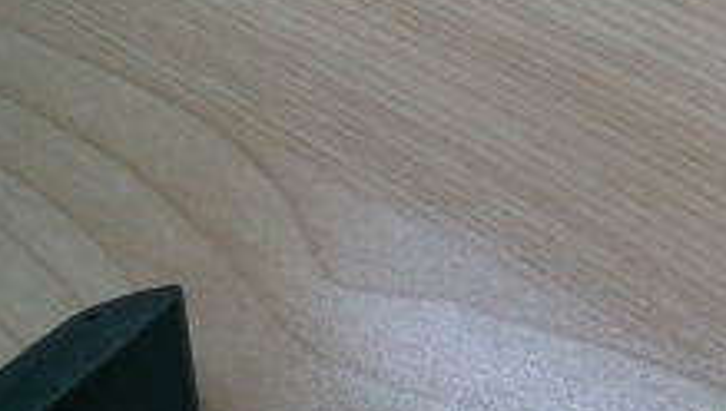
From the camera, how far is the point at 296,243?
4.45 inches

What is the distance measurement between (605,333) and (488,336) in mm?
17

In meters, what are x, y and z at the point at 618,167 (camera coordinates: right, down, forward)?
(0.041, -0.006, 0.112)

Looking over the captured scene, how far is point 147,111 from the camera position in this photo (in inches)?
5.16

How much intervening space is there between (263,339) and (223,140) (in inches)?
1.44

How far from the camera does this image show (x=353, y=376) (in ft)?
0.33

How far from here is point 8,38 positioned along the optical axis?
0.14m

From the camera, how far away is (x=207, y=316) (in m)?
0.11

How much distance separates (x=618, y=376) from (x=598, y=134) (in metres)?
0.04

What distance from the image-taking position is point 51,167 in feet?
0.42

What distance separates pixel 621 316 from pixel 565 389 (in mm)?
14

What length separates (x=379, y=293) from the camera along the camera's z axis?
0.350ft

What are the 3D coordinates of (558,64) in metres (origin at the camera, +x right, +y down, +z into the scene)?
(0.034, -0.025, 0.124)

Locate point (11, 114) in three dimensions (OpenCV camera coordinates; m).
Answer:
(-0.058, -0.015, 0.135)

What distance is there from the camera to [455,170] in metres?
0.12

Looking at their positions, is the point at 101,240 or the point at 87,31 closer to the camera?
the point at 101,240

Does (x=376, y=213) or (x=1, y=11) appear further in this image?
(x=1, y=11)

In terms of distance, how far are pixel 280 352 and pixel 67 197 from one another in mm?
45

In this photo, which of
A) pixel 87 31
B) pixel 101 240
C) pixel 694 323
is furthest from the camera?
pixel 87 31

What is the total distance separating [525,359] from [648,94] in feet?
0.17

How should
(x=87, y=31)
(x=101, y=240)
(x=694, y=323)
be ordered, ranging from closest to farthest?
(x=694, y=323) < (x=101, y=240) < (x=87, y=31)

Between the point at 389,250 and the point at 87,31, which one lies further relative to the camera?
the point at 87,31

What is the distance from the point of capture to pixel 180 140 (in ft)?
0.41
